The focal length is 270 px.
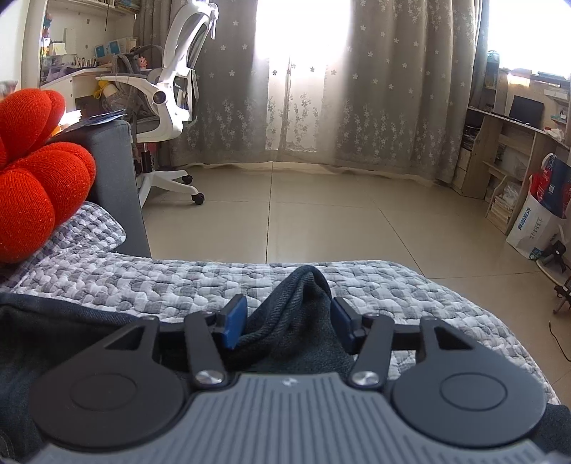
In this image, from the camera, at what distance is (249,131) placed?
5.304ft

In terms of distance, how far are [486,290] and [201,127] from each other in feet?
5.923

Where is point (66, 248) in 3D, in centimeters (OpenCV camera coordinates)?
(-31.9, 1.7, 28.4)

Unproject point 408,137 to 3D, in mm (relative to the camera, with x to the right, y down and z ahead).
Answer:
(838, -692, 1614)

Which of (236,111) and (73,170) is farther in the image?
(236,111)

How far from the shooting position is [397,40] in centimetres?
126.5

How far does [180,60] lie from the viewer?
874 mm

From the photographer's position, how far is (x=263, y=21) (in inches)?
47.88

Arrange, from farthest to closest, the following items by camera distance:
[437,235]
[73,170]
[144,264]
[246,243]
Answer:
[437,235] > [246,243] > [73,170] > [144,264]

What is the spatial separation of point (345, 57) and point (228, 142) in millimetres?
937

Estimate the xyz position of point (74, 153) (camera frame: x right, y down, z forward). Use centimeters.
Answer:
(-37.7, -14.7, 33.8)

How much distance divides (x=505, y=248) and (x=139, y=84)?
76.11 inches

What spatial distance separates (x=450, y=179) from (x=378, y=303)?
6.569ft

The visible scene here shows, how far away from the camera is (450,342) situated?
7.0cm

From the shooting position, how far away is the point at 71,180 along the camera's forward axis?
0.312 metres

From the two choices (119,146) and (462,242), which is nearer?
(119,146)

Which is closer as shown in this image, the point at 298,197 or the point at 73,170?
the point at 73,170

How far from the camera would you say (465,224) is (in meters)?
1.303

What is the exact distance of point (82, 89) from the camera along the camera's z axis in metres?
0.734

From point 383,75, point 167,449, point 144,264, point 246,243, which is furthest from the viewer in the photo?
point 383,75

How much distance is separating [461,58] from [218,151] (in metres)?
1.944

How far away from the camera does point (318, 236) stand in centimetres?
109.7

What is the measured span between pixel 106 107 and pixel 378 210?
1474 millimetres
